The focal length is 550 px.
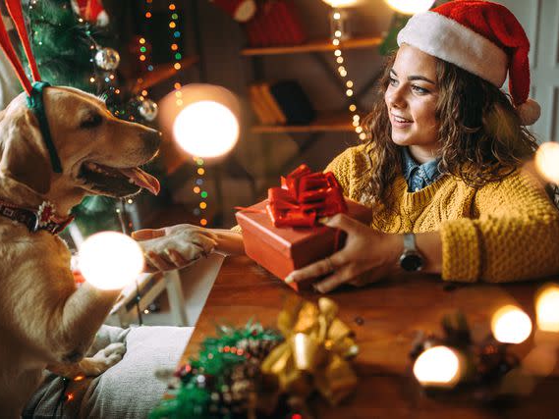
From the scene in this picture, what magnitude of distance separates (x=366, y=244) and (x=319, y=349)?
1.03 ft

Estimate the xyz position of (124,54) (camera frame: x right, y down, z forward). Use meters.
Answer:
(-0.97, -0.97, 3.43)

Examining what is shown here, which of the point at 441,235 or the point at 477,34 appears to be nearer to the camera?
the point at 441,235

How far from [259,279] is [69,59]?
134 centimetres

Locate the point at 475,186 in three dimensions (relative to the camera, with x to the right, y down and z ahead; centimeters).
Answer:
(46, -5, 128)

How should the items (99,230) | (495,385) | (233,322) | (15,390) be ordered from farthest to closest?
(99,230), (15,390), (233,322), (495,385)

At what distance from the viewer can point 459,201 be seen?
1.29 metres

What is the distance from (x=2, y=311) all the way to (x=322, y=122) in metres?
2.84

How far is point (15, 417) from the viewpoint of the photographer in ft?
3.99

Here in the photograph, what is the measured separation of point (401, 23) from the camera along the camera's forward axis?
116 inches

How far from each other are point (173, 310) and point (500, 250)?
66.9 inches

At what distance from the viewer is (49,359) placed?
3.81 feet

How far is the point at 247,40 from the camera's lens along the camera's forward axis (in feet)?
12.1

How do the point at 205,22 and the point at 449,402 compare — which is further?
the point at 205,22

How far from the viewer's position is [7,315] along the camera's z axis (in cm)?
109

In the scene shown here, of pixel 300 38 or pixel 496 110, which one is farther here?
pixel 300 38

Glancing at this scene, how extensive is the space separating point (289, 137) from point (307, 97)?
33 centimetres

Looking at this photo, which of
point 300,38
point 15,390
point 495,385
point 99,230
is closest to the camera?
point 495,385

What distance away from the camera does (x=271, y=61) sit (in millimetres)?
3928

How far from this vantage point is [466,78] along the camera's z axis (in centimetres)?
131

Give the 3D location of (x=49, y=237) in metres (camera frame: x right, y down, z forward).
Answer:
(-0.48, 0.06, 1.14)

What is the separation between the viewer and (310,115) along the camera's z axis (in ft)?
12.1

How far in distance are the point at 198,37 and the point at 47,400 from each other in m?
2.95
